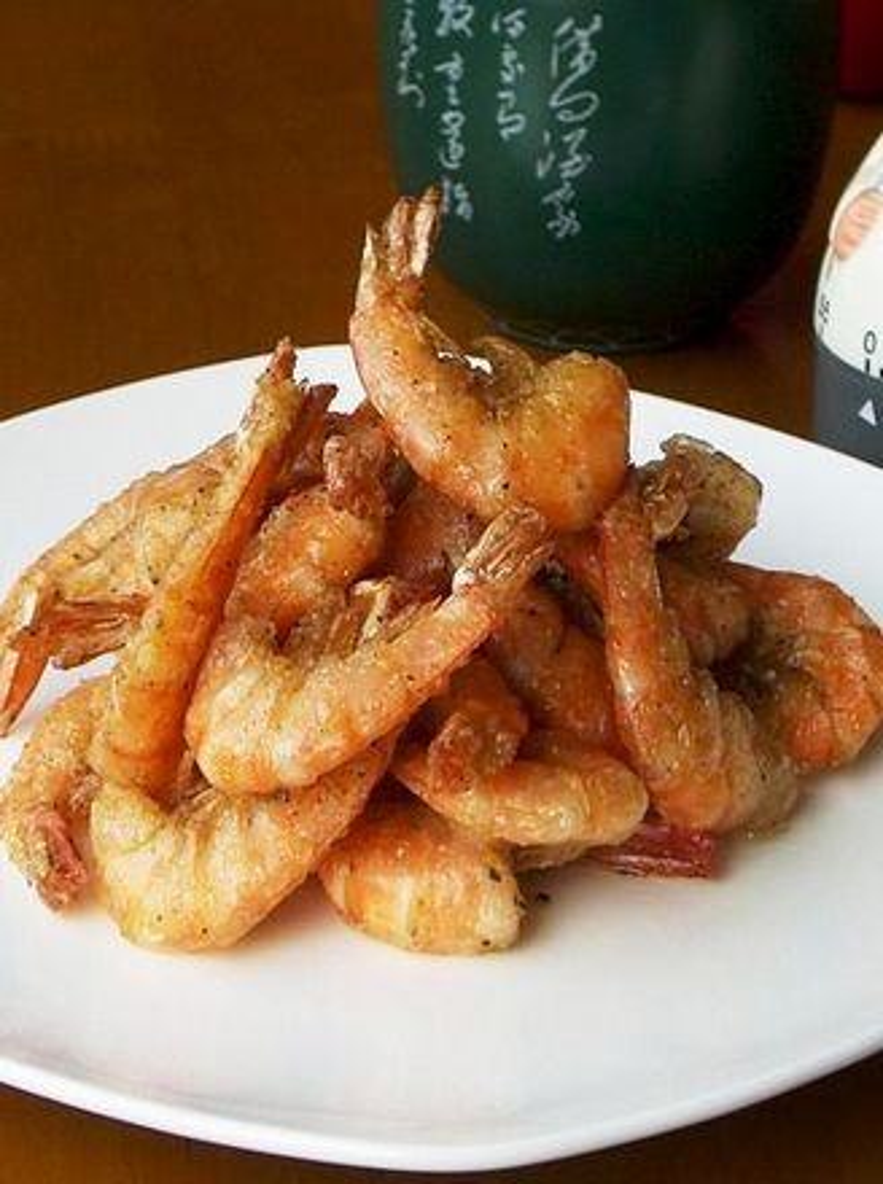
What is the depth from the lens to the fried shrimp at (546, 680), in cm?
52.0
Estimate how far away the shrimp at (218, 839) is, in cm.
49.0
